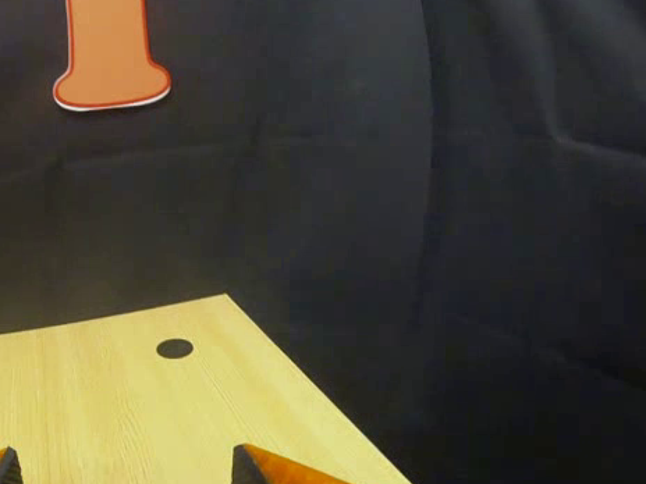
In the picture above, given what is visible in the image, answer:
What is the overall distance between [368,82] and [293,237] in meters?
0.328

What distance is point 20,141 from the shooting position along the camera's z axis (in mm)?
460

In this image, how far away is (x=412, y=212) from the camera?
0.694m

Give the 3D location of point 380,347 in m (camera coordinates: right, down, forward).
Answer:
(0.115, 0.203, 0.785)

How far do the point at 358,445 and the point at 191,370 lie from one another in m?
0.252

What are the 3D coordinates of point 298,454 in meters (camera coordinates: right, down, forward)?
(-0.005, 0.253, 0.437)

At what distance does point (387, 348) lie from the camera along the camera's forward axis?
0.778 meters

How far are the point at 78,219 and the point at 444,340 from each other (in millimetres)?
605

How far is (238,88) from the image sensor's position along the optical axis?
628mm

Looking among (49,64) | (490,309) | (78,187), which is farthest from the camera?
(490,309)

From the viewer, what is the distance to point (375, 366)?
0.800 metres

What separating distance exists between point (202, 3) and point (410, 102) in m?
0.336

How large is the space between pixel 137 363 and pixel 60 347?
12.9cm

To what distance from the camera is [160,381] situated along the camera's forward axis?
521 mm

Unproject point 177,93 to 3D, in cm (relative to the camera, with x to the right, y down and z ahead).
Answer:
(-18.7, -23.8, 57.2)

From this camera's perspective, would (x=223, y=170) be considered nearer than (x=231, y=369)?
No

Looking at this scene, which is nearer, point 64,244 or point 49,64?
point 49,64

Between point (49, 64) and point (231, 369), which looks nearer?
point (49, 64)

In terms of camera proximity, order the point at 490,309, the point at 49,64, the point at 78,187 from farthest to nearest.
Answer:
1. the point at 490,309
2. the point at 78,187
3. the point at 49,64

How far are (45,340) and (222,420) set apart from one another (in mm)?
324

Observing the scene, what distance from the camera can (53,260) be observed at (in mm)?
558

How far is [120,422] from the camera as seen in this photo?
0.435m

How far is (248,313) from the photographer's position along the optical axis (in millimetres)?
827
